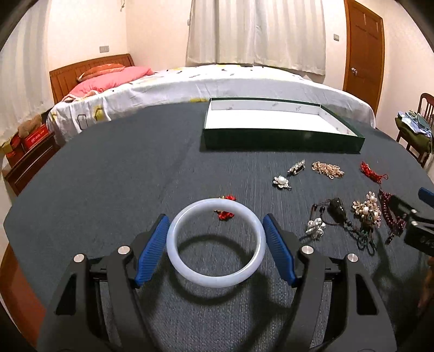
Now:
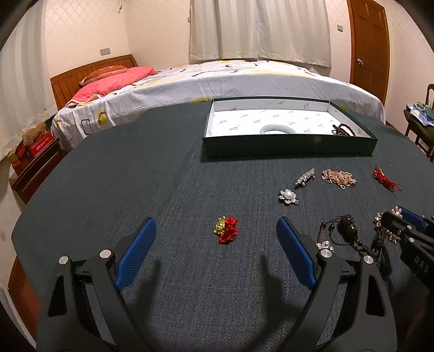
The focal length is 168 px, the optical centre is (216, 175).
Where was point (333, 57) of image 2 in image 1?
[327, 65]
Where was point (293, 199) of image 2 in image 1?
[286, 185]
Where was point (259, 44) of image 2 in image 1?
[255, 49]
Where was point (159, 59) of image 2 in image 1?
[156, 60]
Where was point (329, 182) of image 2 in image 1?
[319, 172]
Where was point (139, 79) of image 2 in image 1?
[135, 78]
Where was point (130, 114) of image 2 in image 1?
[127, 111]
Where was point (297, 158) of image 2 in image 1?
[289, 151]
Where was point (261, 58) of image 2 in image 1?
[257, 64]
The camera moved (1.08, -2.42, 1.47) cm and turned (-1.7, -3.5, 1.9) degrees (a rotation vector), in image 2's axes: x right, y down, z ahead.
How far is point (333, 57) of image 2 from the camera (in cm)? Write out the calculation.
In image 1: (327, 65)
Lens distortion: too large to triangulate
Depth ≈ 126.5 cm
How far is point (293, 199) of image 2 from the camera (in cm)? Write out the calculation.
In image 1: (286, 185)
Lens distortion: too large to triangulate
Depth ≈ 17.1 cm
